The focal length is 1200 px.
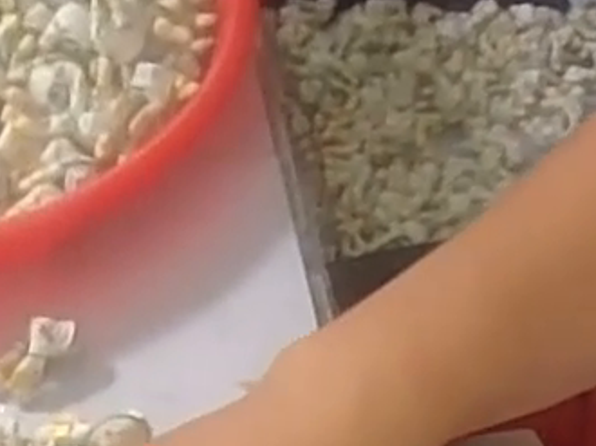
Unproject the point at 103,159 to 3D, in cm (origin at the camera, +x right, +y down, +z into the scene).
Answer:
(-6.9, -2.2, 42.9)

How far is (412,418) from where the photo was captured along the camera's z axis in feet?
0.99

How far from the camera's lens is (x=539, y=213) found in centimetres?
37.1

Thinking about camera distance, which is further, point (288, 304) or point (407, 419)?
point (288, 304)

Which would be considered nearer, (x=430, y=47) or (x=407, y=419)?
(x=407, y=419)

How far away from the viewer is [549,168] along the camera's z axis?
0.38 meters

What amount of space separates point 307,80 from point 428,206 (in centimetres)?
15.0

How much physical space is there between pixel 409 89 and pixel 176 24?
390mm

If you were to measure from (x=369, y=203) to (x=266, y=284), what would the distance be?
1.102 feet

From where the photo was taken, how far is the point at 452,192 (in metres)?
0.75

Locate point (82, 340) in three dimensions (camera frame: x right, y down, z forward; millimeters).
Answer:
(-72, 39, 397)

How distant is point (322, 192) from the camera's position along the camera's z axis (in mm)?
784

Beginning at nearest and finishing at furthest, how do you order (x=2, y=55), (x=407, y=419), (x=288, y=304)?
(x=407, y=419), (x=288, y=304), (x=2, y=55)

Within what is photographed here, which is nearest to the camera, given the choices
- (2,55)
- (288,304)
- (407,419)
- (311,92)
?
(407,419)

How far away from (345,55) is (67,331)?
498 mm

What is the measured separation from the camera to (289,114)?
819 millimetres

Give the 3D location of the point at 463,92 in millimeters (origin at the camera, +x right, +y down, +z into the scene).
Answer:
(120, -94, 876)

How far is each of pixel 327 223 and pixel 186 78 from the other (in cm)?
28.8

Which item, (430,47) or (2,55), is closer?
(2,55)

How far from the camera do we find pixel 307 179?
79.3 cm

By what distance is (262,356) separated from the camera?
1.325 ft

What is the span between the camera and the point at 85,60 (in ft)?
1.58

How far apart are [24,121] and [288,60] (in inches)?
15.95
